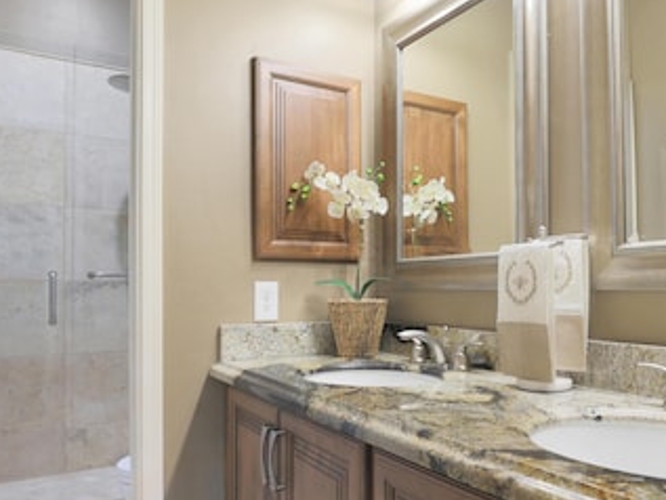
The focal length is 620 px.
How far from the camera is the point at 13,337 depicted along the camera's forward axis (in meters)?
3.01

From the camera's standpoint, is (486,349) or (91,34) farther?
(91,34)

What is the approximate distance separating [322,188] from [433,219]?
13.7 inches

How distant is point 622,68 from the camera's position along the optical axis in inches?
48.9

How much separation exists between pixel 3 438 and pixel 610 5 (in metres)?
2.91

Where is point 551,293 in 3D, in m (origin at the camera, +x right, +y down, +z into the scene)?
(0.47, 0.09, 1.25)

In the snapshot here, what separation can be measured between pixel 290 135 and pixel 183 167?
0.33 meters

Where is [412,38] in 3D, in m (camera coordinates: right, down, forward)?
(0.27, -0.66, 1.99)

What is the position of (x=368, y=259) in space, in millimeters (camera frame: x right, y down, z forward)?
(136, 36, 2137)

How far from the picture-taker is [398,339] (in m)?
1.96

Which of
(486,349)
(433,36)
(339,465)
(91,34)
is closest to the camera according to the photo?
(339,465)

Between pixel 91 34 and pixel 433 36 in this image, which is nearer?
pixel 433 36

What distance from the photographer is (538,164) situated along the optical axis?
1.46 m

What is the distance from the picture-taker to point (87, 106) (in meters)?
3.24

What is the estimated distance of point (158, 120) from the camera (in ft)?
6.12

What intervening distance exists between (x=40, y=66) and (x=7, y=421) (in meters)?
1.59

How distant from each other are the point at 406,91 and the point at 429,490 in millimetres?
1427

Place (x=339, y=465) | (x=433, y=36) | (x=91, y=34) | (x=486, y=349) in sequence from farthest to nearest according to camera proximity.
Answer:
(x=91, y=34), (x=433, y=36), (x=486, y=349), (x=339, y=465)

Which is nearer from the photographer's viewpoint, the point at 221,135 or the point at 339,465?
the point at 339,465

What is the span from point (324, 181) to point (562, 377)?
94 centimetres

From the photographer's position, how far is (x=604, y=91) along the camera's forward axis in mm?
1292

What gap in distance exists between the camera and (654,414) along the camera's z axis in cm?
95

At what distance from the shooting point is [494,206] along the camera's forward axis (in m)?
1.62
